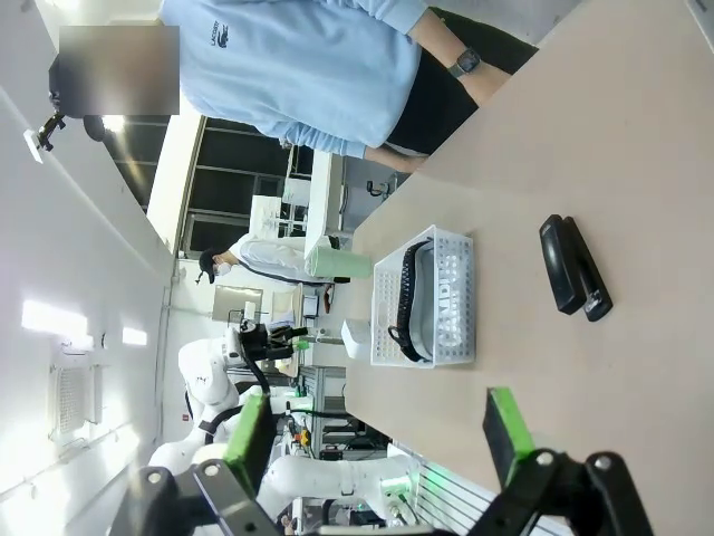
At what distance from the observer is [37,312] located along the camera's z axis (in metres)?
1.864

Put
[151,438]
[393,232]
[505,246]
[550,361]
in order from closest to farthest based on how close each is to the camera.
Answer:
1. [550,361]
2. [505,246]
3. [393,232]
4. [151,438]

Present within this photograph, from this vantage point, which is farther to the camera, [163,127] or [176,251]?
[176,251]

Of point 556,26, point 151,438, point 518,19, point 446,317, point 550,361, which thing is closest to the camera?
point 550,361

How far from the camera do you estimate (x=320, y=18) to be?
61.6cm

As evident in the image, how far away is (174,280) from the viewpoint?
16.031 ft

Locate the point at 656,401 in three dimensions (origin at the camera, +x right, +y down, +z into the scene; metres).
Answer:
(0.263, 0.110, 0.270)

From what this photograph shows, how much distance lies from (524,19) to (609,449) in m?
2.175

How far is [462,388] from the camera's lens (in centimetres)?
59.7

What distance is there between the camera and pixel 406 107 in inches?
30.65

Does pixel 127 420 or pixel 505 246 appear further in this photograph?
pixel 127 420

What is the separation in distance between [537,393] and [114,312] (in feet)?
11.676

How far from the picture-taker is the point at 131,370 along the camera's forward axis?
3.494 meters

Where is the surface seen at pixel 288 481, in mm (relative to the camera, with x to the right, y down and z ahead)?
(-168, 506, 891)

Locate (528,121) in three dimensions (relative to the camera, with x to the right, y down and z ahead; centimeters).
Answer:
(23.8, -21.3, 49.4)

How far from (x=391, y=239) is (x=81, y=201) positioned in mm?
2535

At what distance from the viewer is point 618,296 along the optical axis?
0.334m

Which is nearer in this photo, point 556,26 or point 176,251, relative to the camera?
point 556,26

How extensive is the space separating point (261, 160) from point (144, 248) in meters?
2.032

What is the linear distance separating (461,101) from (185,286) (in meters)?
4.826

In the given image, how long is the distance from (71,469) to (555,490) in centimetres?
310.9

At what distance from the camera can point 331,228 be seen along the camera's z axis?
6.359ft

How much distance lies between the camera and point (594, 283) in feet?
1.165
